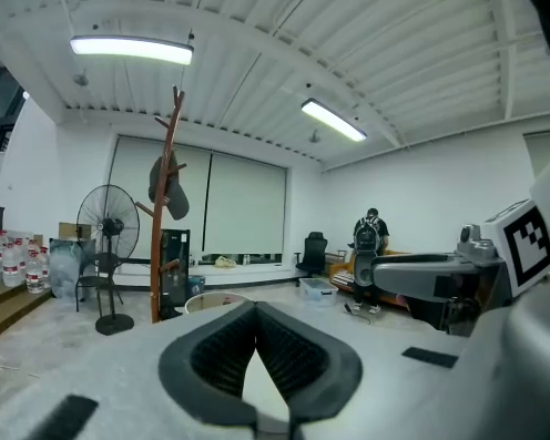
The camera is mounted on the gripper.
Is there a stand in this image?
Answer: yep
